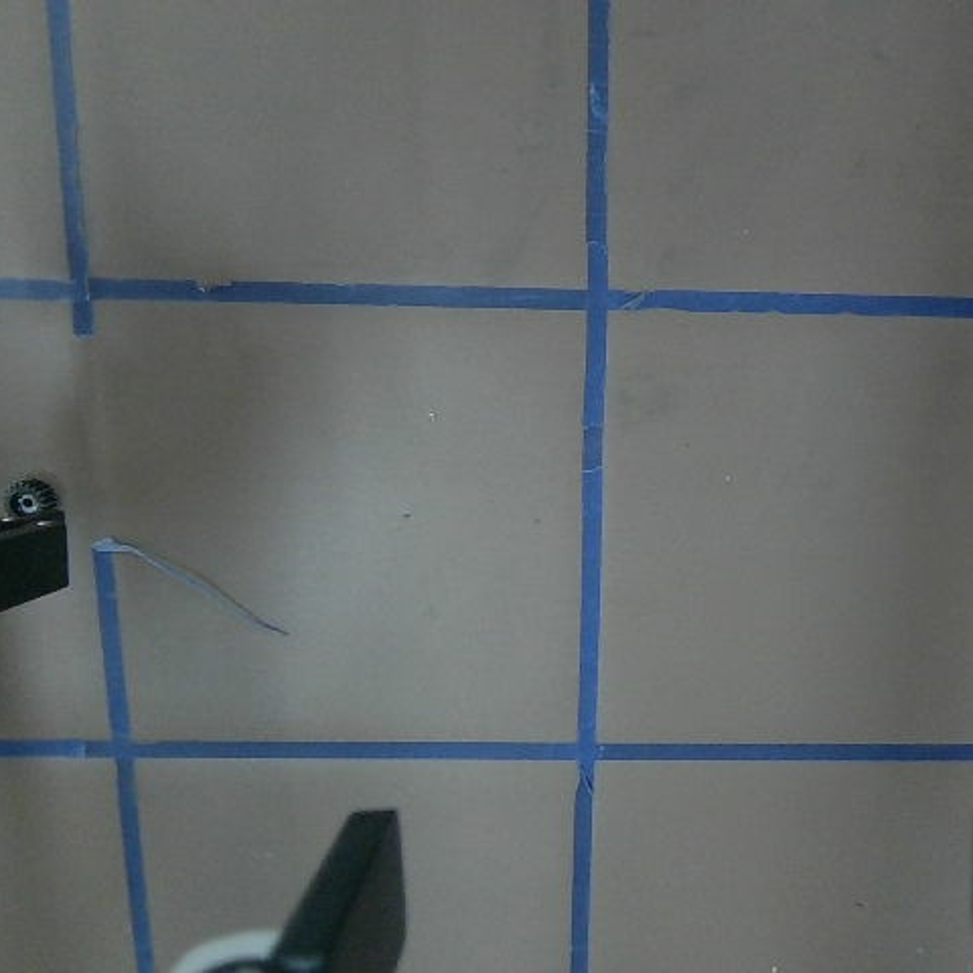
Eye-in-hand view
Which way, up or down in its own camera frame, should the end effector shift to point directly at the small black bearing gear? Up.
If I wanted my jaws lined up with the small black bearing gear, how far would I slide sideways? I need it in meters. A rough figure will do. Left 0.30 m.
Robot, how far forward along the gripper's axis is the small black bearing gear from your fingertips? I need it in meters. A rough figure will do. 0.31 m.
